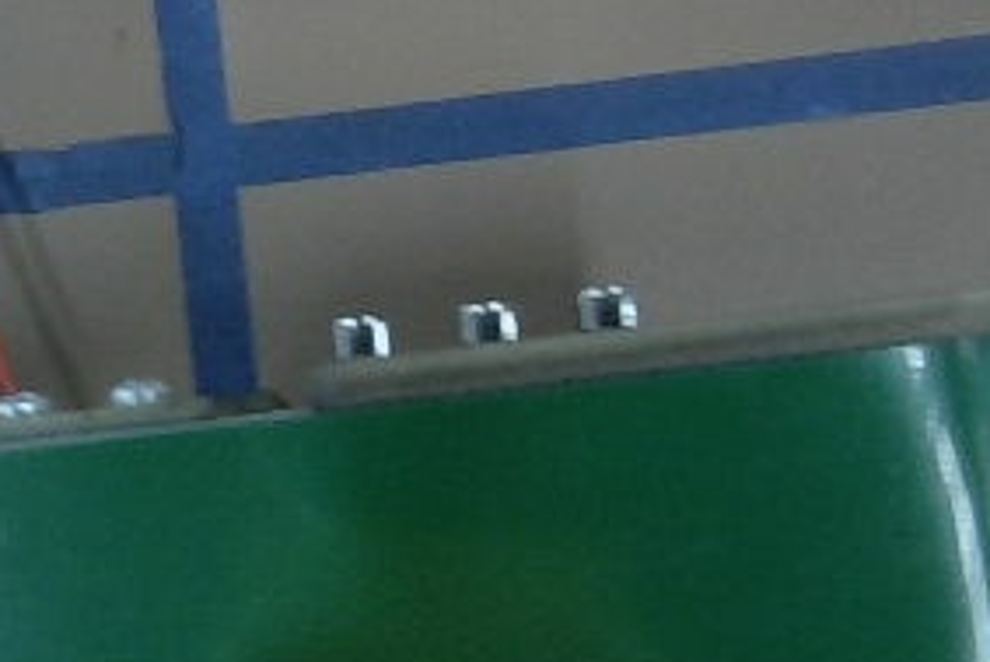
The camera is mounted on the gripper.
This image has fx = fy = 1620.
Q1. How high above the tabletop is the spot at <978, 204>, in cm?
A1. 0.0 cm

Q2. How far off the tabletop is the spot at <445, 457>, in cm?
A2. 6.7 cm

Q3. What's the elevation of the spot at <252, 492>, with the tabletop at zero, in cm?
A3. 6.7 cm

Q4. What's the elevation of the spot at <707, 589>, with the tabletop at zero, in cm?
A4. 6.7 cm

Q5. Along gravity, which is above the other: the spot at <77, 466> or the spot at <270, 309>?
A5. The spot at <77, 466>

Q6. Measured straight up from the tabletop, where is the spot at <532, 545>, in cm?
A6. 6.7 cm

